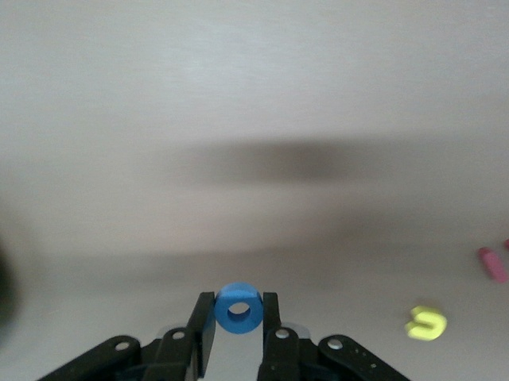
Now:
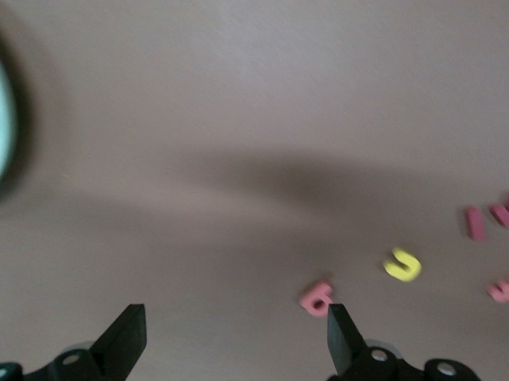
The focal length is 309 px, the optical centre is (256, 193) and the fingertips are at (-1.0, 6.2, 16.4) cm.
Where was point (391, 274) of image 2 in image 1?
[415, 336]
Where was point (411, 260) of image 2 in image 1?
[434, 316]
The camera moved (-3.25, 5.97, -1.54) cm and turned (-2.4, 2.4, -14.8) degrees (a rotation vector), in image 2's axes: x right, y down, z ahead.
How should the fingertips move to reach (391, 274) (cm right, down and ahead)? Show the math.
Match in image 1: (415, 336)
Lens distortion: small
Without the rotation = (415, 336) rotated by (2.4, -2.4, 14.8) degrees = (358, 351)
Shift in y = 351 - 274 = 77 px
Pixels from centre = 351 - 193 = 158 px
Depth = (focal length × move down - pixels from centre × move ahead) / shift = (309 × 5.97 - 158 × (-1.54)) / 77 = (1844.73 - (-243.32)) / 77 = 2088.05 / 77 = 27.1 cm
Right of the camera = (x - centre x) × depth / focal length = (391 - 256) × 27.1 / 309 = 11.8 cm
Down from the camera = (y - centre y) × depth / focal length = (274 - 193) × 27.1 / 309 = 7.1 cm
From the fingertips = (right, down, depth) - fingertips = (11.8, 7.1, 27.1) - (-1.0, 6.2, 16.4) = (12.8, 0.9, 10.7) cm
Is that point where the fingertips would close? no
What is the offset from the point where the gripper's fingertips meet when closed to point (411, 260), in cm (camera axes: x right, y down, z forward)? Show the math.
Match in image 1: (434, 316)
Lens distortion: small
Without the rotation = (434, 316) rotated by (2.4, -2.4, 14.8) degrees = (380, 337)
Shift in y = 337 - 260 = 77 px
Pixels from centre = 337 - 193 = 144 px
Depth = (focal length × move down - pixels from centre × move ahead) / shift = (309 × 5.97 - 144 × (-1.54)) / 77 = (1844.73 - (-221.76)) / 77 = 2066.49 / 77 = 26.8 cm
Right of the camera = (x - centre x) × depth / focal length = (411 - 256) × 26.8 / 309 = 13.4 cm
Down from the camera = (y - centre y) × depth / focal length = (260 - 193) × 26.8 / 309 = 5.8 cm
From the fingertips = (right, down, depth) - fingertips = (13.4, 5.8, 26.8) - (-1.0, 6.2, 16.4) = (14.4, -0.4, 10.4) cm
Is that point where the fingertips would close? no
